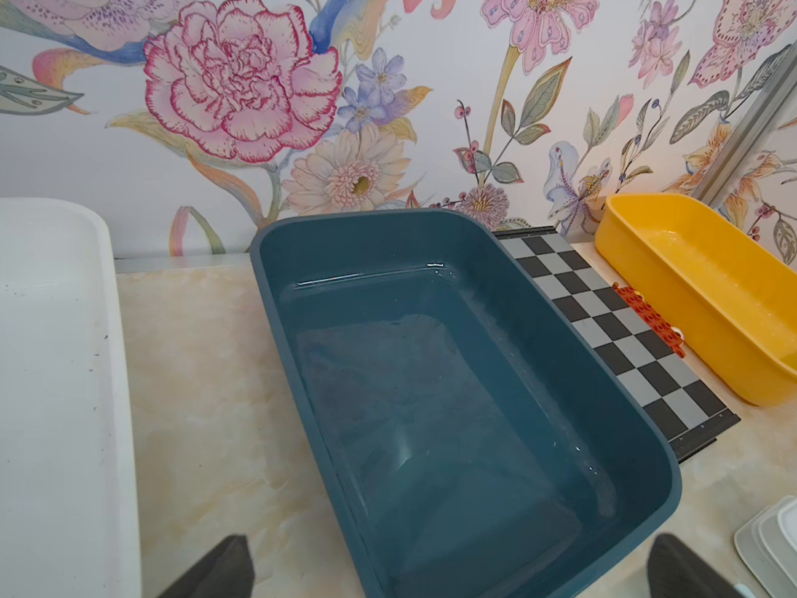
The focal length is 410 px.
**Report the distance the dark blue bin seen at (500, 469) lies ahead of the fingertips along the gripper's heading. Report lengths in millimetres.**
193 mm.

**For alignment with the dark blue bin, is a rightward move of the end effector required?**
Yes.

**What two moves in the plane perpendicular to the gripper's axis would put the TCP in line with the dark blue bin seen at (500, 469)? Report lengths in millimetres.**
Right: 40 mm / down: 166 mm.

